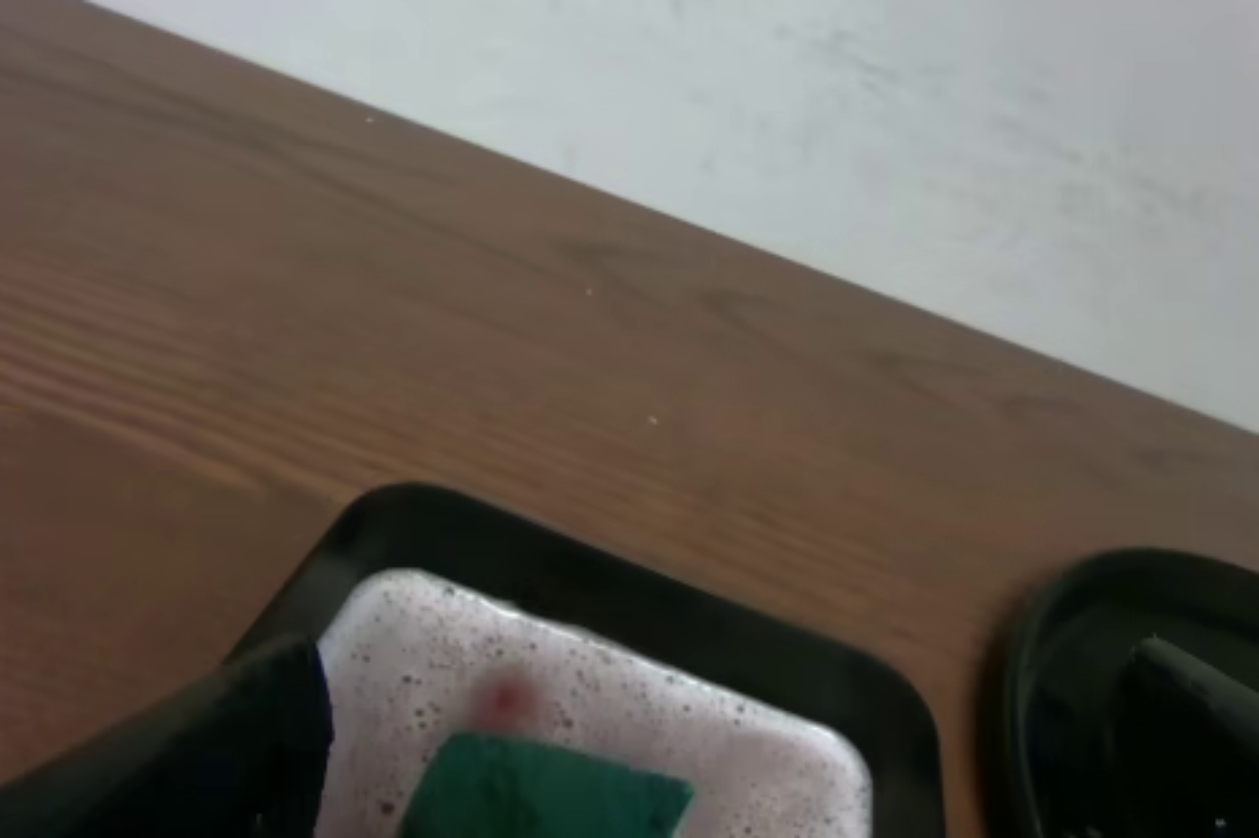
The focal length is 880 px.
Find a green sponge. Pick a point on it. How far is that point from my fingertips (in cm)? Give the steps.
Where the fingertips would meet: pixel (713, 686), depth: about 9.5 cm
Green sponge: pixel (541, 809), depth: about 20.9 cm
Forward = object depth - fingertip depth = 20.9 - 9.5 = 11.4 cm
Right of the fingertips: about -4.2 cm
Down from the fingertips: about 7.0 cm
Straight-line distance = sqrt(forward^2 + right^2 + down^2) = sqrt(11.4^2 + (-4.2)^2 + 7.0^2) = 14.0 cm
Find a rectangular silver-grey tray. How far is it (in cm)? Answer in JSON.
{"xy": [638, 593], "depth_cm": 27.4}
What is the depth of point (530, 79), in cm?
54.2
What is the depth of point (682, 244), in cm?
56.2
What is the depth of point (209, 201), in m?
0.408
